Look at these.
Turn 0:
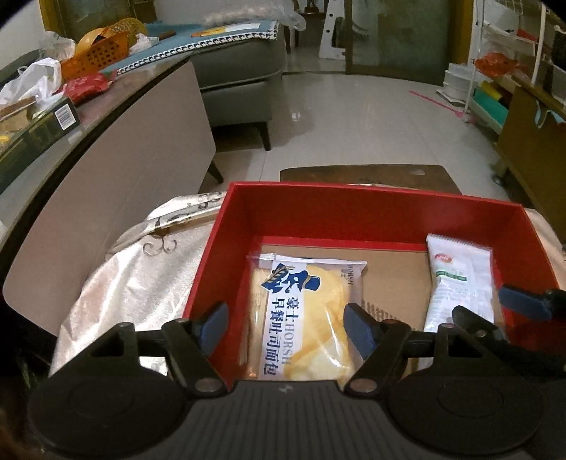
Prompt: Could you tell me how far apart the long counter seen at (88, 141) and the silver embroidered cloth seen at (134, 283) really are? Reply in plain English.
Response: About 0.181 m apart.

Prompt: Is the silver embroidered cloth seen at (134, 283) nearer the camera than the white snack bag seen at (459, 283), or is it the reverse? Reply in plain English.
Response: It's the white snack bag.

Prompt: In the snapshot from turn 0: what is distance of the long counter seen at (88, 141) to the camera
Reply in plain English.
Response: Looks like 0.229 m.

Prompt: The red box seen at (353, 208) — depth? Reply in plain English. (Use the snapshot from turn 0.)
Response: About 0.215 m.

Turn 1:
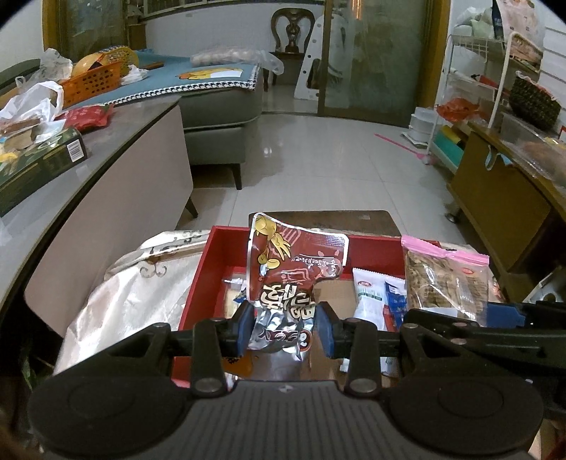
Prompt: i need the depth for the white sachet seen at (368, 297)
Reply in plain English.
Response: It's 0.286 m away.

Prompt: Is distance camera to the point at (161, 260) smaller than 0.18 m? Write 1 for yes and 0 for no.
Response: 0

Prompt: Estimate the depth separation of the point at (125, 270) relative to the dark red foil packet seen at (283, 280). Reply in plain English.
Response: About 0.155 m.

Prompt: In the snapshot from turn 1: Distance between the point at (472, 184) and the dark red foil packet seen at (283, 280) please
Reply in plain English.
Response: 0.830 m

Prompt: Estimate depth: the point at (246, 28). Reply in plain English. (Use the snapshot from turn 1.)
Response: That's 2.029 m.

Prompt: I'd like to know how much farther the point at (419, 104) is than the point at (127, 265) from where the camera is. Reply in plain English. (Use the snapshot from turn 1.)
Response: Around 1.145 m, I think.

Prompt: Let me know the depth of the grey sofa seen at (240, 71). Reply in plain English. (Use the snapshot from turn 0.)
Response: That's 0.579 m.

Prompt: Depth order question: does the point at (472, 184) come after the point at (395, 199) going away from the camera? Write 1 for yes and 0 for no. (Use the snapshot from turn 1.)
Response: 0

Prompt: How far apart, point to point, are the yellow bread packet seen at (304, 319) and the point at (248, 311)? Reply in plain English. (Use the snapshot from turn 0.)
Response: 0.041 m or so.

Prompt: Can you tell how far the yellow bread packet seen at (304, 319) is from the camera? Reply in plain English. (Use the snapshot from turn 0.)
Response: Looks like 0.182 m.

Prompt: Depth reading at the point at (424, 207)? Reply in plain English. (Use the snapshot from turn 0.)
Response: 0.202 m or so.

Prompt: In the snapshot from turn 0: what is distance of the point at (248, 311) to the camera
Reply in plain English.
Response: It's 0.191 m away.

